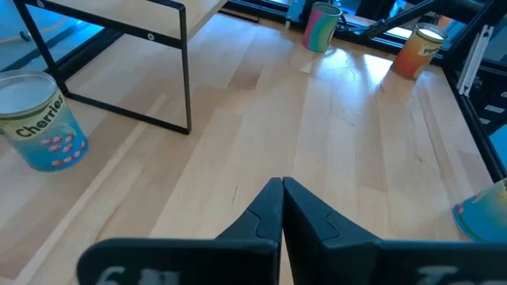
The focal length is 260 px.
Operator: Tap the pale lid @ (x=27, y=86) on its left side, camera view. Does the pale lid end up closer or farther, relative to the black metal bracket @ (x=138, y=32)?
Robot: closer
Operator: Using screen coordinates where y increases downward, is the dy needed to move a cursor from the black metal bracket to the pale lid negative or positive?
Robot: positive
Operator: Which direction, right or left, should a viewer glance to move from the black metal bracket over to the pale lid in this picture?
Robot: left
